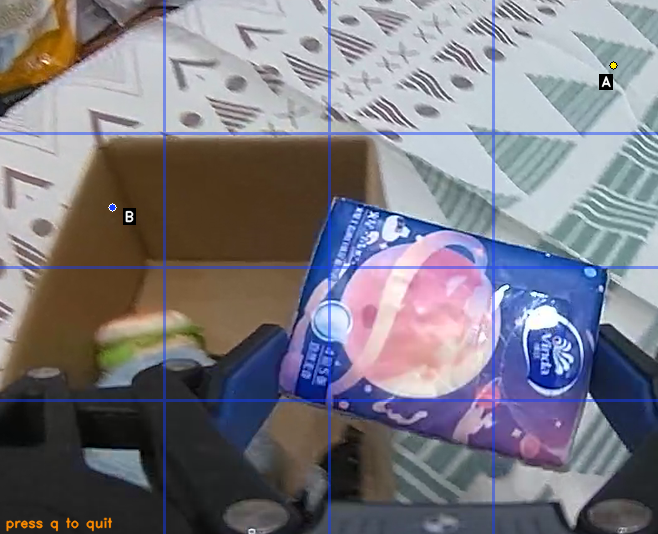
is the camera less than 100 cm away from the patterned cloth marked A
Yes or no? Yes.
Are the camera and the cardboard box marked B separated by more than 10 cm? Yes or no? Yes.
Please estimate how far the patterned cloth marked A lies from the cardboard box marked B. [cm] About 41.9 cm.
